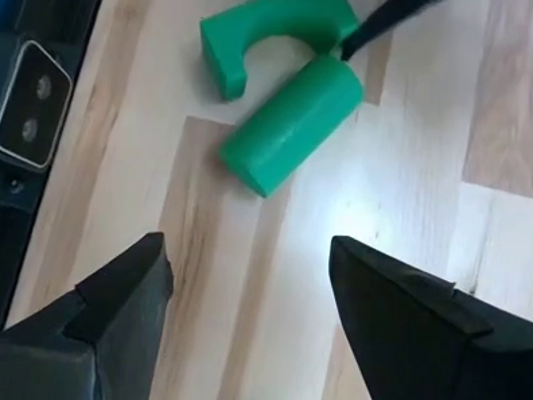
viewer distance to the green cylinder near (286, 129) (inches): 7
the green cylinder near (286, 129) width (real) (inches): 1
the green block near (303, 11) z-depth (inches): 7
